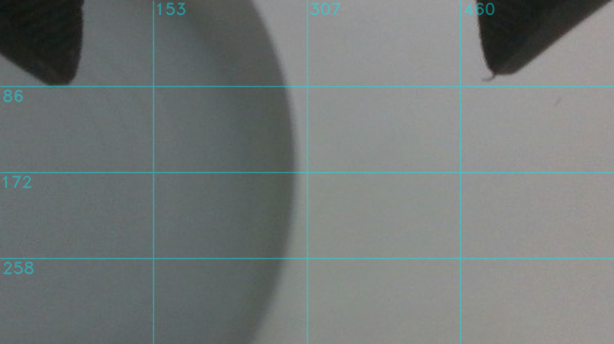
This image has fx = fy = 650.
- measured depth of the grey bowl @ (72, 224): 7 inches
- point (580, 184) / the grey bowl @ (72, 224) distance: 5 inches
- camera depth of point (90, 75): 7 inches
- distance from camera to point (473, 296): 7 inches
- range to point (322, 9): 7 inches
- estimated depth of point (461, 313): 7 inches
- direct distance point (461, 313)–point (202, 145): 3 inches
